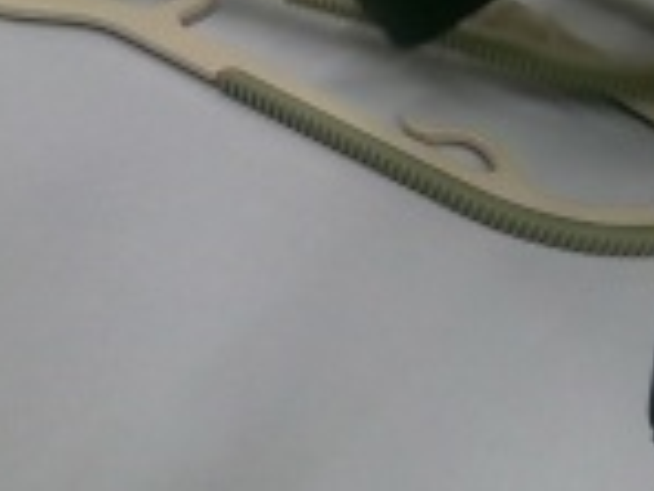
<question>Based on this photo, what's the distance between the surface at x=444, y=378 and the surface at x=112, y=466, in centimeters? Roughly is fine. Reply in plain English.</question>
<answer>The direct distance between the surface at x=444, y=378 and the surface at x=112, y=466 works out to 7 centimeters.</answer>
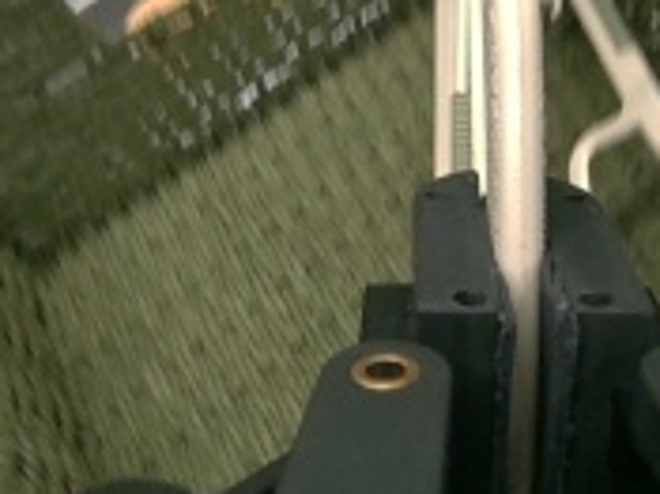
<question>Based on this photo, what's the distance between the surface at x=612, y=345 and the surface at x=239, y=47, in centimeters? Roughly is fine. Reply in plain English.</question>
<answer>The direct distance between the surface at x=612, y=345 and the surface at x=239, y=47 works out to 28 centimeters.</answer>
